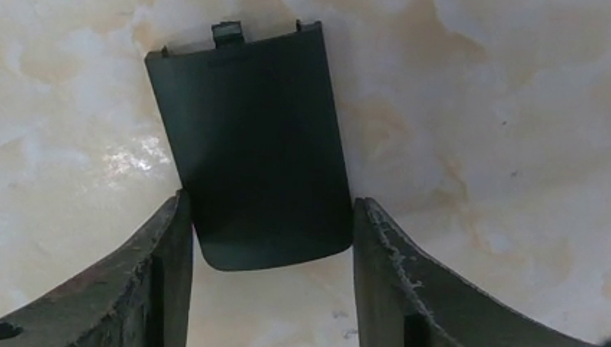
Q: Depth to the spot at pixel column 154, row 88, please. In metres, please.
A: 0.133 metres.
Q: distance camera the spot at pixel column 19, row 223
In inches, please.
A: 6.1 inches.
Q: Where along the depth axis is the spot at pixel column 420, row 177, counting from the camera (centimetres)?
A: 14.9 centimetres.
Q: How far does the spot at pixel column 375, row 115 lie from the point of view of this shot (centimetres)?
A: 14.1 centimetres.
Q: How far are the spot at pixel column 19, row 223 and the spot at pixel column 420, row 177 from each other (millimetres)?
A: 99 millimetres.
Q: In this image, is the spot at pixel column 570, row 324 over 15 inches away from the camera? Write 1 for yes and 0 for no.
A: 0
